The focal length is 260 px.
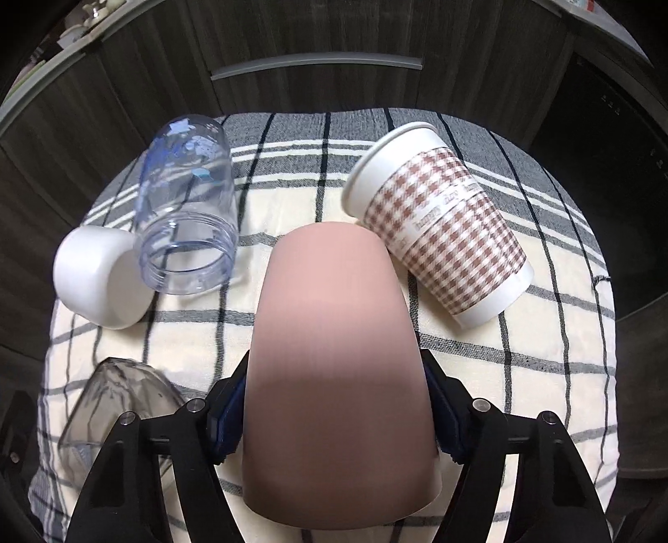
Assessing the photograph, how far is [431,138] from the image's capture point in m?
0.104

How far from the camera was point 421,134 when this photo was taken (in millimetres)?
103

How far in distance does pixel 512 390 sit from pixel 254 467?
14.5 centimetres

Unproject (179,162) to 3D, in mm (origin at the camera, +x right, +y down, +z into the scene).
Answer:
(-90, -71, 114)

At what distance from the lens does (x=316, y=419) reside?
6.5 cm

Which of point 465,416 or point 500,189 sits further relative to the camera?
point 500,189

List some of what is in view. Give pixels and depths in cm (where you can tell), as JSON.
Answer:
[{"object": "brown-checked paper cup", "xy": [442, 238], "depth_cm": 10.0}, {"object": "pink cup", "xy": [334, 376], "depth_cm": 7.1}, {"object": "smoky glass", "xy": [104, 401]}, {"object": "checked cloth", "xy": [521, 355], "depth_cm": 12.9}]

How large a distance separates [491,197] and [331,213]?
0.439ft

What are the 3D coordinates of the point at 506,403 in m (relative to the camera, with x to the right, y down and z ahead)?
(0.101, 0.070, 0.119)

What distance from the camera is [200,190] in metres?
0.116

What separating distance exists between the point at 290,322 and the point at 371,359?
0.093 feet

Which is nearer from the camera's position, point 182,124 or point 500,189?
point 182,124

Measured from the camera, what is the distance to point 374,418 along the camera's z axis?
0.217 ft

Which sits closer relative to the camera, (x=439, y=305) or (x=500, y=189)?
(x=439, y=305)

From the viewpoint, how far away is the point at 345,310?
82mm

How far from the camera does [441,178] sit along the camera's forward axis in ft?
0.324

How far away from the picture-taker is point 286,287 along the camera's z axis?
0.092 m

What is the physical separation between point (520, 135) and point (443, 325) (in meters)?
0.868
